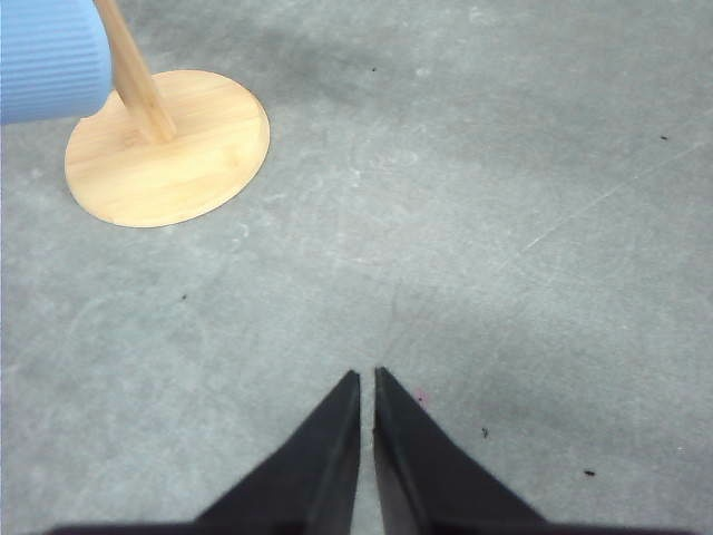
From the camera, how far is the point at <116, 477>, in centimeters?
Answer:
26.3 cm.
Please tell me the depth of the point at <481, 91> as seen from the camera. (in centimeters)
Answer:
The point at <481, 91> sits about 39.9 cm away.
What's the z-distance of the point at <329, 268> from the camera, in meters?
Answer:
0.322 m.
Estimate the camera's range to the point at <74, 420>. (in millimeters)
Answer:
Its depth is about 280 mm.
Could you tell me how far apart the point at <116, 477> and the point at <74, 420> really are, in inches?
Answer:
~1.7 in
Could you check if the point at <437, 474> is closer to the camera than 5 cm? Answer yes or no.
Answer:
no
